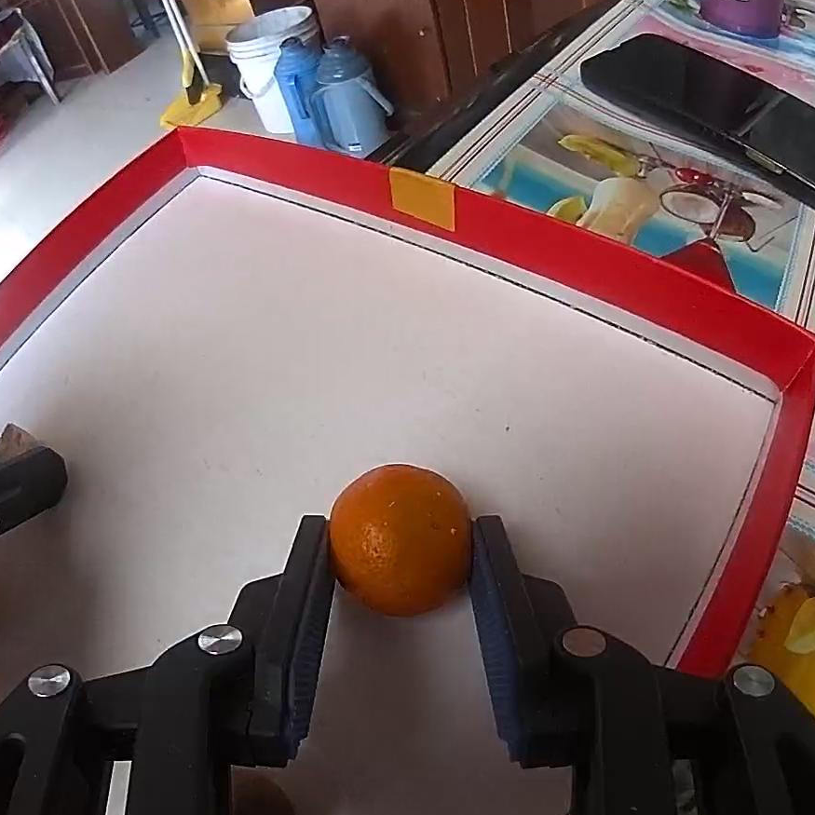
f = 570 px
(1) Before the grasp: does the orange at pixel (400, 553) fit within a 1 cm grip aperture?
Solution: no
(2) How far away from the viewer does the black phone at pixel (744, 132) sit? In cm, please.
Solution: Approximately 20 cm.
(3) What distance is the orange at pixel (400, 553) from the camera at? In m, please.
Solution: About 0.11 m.
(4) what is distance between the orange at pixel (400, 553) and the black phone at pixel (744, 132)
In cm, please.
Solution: approx 23 cm
